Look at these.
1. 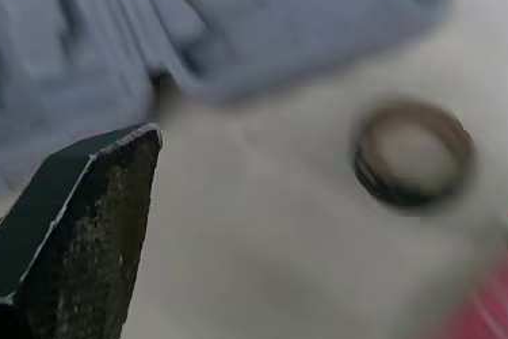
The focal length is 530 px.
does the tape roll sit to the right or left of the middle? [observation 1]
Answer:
right
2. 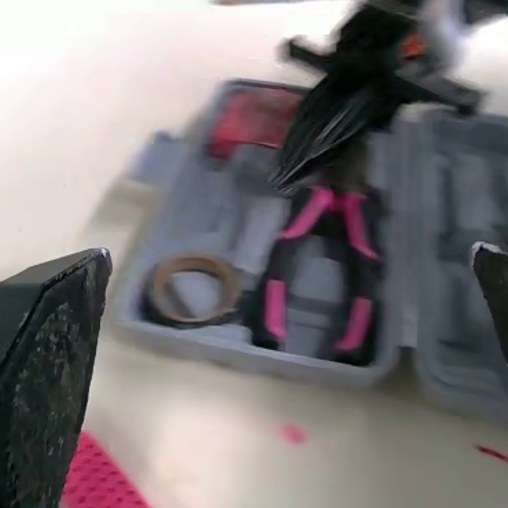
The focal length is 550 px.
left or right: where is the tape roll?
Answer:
left
